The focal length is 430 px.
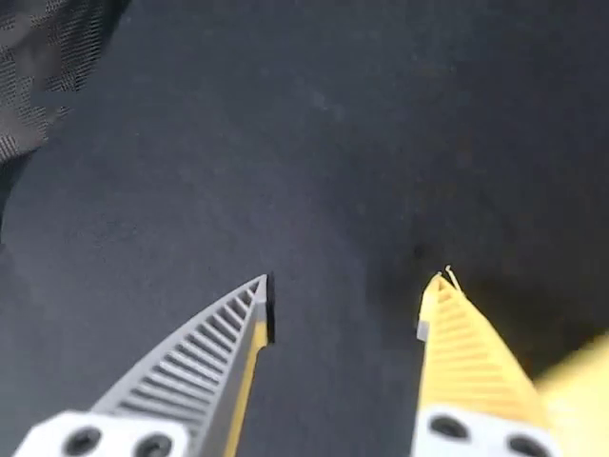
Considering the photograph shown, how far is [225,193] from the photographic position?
16.0 cm

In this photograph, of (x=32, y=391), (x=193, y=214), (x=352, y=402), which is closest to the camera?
(x=352, y=402)

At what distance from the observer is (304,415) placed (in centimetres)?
14.5

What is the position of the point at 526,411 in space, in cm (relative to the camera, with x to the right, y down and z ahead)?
(4.2, 3.4, 7.8)

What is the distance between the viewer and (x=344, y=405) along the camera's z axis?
0.140 m

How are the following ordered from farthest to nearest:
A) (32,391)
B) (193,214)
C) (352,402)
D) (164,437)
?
(32,391) → (193,214) → (352,402) → (164,437)

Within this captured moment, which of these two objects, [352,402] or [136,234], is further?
[136,234]

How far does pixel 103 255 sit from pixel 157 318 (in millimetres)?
39

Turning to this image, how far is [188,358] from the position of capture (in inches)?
3.67

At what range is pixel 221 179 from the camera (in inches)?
6.33

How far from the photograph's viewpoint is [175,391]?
85 millimetres

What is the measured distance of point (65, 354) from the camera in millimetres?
194

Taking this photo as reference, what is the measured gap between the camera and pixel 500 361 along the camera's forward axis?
3.60 inches

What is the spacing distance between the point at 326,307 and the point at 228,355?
0.180 feet

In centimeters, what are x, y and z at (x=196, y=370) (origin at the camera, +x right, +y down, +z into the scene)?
(-2.0, 3.1, 9.0)

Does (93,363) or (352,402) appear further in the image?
(93,363)

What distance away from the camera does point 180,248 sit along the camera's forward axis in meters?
0.168

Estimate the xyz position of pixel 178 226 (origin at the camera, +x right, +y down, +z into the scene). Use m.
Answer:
(-0.045, 0.001, 0.169)

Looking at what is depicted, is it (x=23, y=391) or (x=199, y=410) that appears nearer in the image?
(x=199, y=410)

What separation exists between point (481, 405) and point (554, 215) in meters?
0.063

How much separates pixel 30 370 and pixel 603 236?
228mm

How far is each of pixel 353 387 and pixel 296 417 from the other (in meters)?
0.023

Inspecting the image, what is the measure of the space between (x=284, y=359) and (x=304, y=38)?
11.0 centimetres
